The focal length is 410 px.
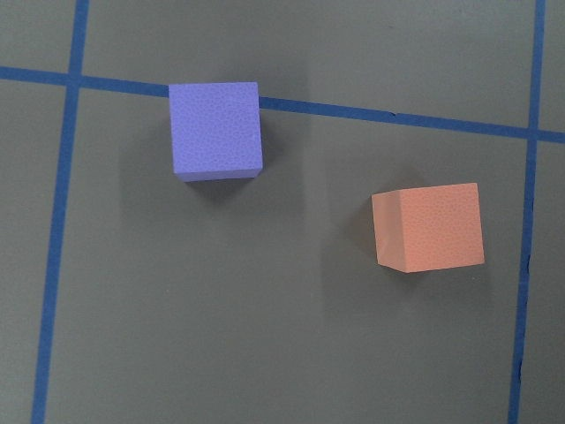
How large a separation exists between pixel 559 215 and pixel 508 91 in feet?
0.406

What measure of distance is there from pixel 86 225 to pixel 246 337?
15.7 cm

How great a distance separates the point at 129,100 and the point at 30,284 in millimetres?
165

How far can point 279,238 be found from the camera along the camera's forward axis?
344 millimetres

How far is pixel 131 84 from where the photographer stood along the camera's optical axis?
1.088 ft

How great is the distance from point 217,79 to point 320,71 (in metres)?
0.087

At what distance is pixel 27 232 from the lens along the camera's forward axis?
31.9cm

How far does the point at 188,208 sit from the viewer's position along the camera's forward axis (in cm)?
33.5

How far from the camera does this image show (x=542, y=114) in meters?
0.376

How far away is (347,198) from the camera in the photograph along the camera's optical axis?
1.155 feet

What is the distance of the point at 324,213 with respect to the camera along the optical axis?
0.349m

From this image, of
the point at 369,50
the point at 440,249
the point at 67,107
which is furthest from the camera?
the point at 369,50

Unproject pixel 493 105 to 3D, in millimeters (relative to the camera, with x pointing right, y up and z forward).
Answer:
(191, 98, 370)

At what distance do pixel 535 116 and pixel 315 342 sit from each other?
0.938 ft

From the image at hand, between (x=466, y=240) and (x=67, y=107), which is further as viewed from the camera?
(x=67, y=107)

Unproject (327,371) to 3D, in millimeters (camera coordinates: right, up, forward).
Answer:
(38, -133, 346)

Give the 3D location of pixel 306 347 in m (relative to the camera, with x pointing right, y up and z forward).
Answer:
(0.020, -0.112, 0.344)

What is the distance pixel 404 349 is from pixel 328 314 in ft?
0.243

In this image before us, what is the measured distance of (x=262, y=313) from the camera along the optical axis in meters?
0.340

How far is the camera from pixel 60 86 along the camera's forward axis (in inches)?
12.79

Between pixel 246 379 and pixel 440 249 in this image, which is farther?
pixel 246 379

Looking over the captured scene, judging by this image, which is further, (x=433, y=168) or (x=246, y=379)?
(x=433, y=168)

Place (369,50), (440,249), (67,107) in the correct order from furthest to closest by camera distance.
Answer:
(369,50), (67,107), (440,249)
